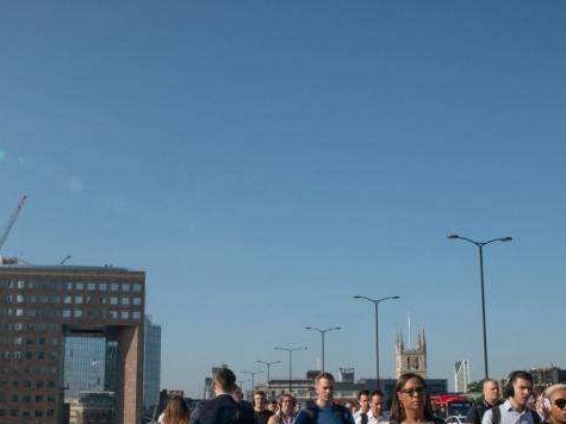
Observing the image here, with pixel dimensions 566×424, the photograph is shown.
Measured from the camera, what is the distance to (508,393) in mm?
7559

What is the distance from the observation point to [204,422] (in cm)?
646

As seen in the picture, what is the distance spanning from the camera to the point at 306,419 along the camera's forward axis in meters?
7.15

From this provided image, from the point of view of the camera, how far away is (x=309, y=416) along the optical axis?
7147 mm

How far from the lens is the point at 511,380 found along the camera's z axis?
7035mm

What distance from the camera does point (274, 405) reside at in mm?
15561

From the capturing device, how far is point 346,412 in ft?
23.8

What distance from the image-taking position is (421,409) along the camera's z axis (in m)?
4.85
